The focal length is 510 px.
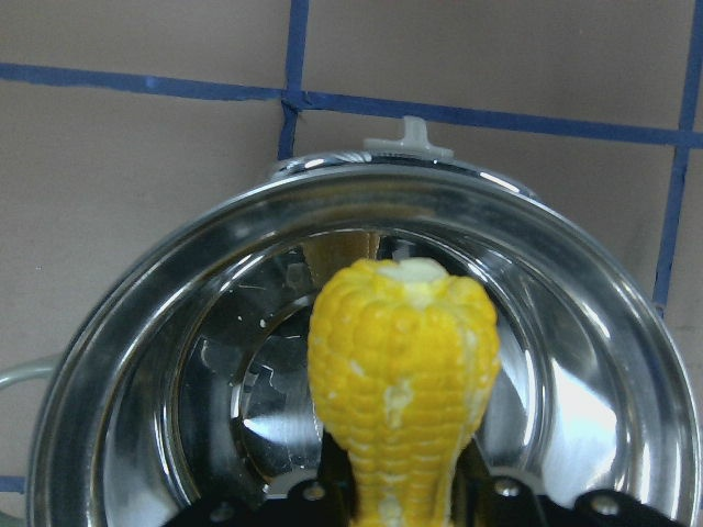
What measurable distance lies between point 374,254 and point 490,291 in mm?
61

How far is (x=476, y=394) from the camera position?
127 millimetres

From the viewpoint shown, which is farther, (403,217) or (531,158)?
(531,158)

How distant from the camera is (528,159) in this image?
0.971 ft

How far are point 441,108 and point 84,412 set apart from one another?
8.94 inches

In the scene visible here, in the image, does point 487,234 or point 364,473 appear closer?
point 364,473

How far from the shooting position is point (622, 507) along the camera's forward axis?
0.353 feet

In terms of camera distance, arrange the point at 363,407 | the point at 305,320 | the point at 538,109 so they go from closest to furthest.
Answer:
the point at 363,407
the point at 305,320
the point at 538,109

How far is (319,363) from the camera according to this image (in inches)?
5.16

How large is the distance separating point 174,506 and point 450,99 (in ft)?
0.808

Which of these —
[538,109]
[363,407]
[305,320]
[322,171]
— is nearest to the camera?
[363,407]

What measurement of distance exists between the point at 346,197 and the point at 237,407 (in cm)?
14.4

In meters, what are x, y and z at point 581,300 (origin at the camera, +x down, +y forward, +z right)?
(0.014, 0.192, 0.082)

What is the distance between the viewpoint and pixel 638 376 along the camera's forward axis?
0.189 meters

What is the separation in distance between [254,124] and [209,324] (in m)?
0.115

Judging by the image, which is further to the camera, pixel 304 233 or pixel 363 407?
pixel 304 233

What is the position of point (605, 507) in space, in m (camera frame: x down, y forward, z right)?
(0.052, 0.108, 0.052)

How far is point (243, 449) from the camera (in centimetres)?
26.2

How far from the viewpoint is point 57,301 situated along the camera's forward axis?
28.7 cm

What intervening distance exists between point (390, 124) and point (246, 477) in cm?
20.3

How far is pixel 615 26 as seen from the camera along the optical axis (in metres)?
0.288

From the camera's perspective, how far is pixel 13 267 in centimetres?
28.2

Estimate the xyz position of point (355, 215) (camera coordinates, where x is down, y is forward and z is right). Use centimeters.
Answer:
(-1.6, 17.4, -0.2)
